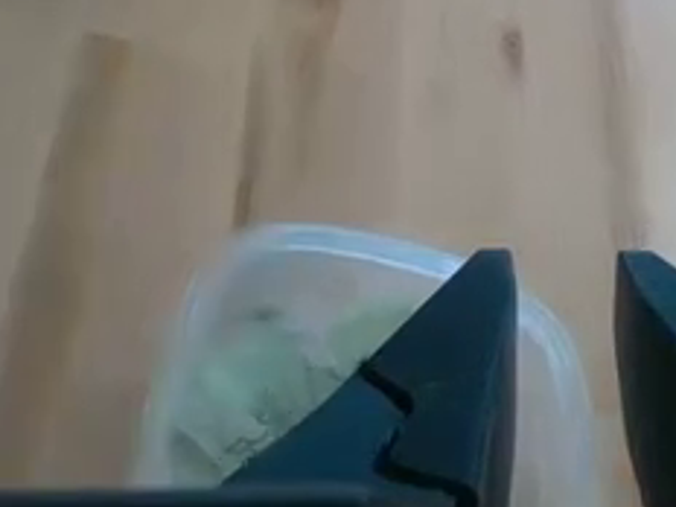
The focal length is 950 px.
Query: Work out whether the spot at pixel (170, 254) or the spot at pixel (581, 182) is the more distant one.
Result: The spot at pixel (581, 182) is deeper.
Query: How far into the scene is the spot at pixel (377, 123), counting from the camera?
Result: Somewhere near 26.9 centimetres.
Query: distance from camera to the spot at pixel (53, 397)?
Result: Maybe 20.8 centimetres.
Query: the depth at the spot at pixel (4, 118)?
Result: Around 22.7 centimetres.
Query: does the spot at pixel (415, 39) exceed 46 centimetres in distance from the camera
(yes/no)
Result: No.
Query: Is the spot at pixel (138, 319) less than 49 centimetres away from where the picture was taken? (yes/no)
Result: Yes.
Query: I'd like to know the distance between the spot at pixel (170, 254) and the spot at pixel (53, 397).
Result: 4.0 centimetres or so.
